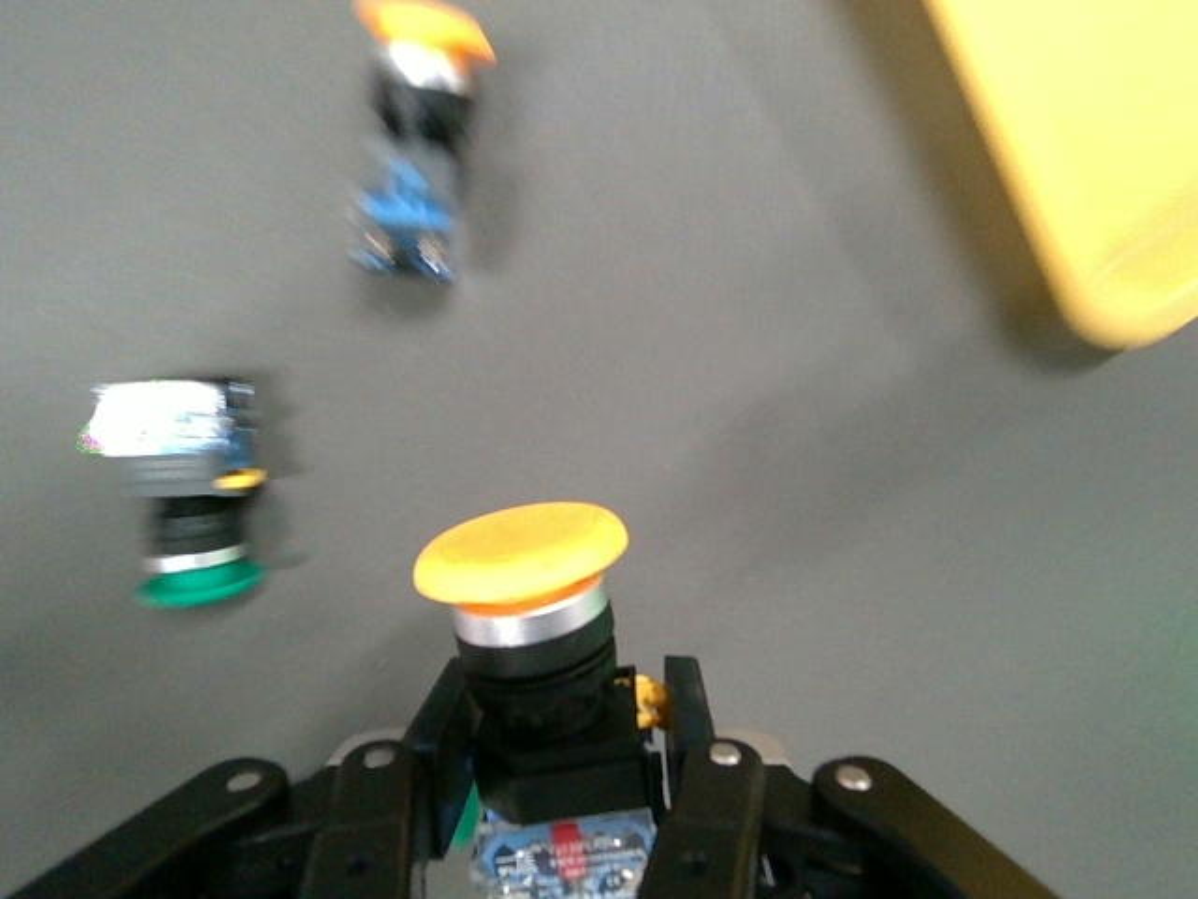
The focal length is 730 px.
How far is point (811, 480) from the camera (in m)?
0.302
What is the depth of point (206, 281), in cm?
25.6
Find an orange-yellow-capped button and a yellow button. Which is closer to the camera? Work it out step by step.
Orange-yellow-capped button: at (455, 36), depth ~ 21.8 cm
Yellow button: at (513, 557), depth ~ 12.7 cm
Comparison: 12.7 < 21.8
Answer: yellow button
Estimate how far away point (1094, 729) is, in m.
0.351
